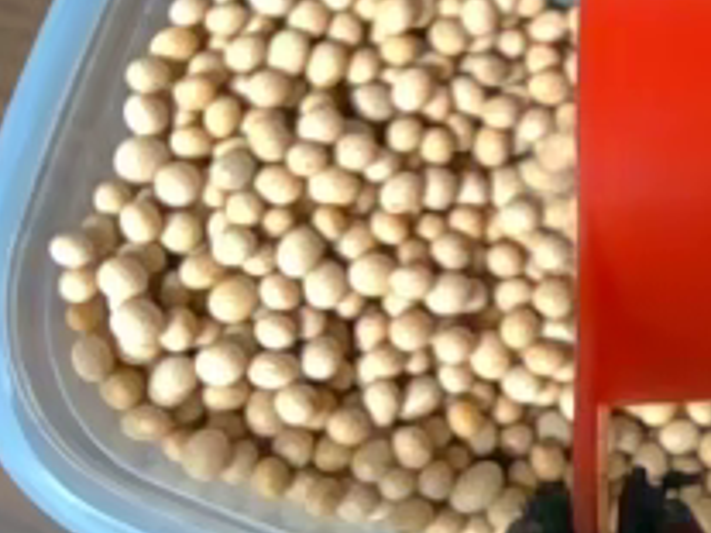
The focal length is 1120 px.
- I'm trying to figure out how much farther back the surface at (87, 328) is than the surface at (661, 324). Any idea? Give it in centimeters. Leave out the unit.
= 8.3
- What's the depth of the surface at (571, 56) in this frame? Give it in centimeters. Leave out the unit.
= 17.7
- Estimate the distance from the camera to the surface at (18, 214). Give it in centimeters. Leave out the unit.
= 17.5
- Quick one: depth of the surface at (496, 84)? Give it in centimeters. Leave out the unit.
= 18.0
- Please estimate how far the surface at (194, 87) lies from the surface at (87, 328). Give it in centimeters. Leave out the unit.
= 4.0
- How far does the surface at (407, 177) sit from the surface at (18, 214)? Give it in centimeters. Leave out the unit.
= 5.7
- How far is the surface at (407, 177) from me, looking through this camera? Give it in centimeters. Leave out the unit.
= 18.0
- What's the range from the camera to the surface at (194, 87)? Give it in centimeters. Leave out the unit.
= 18.1
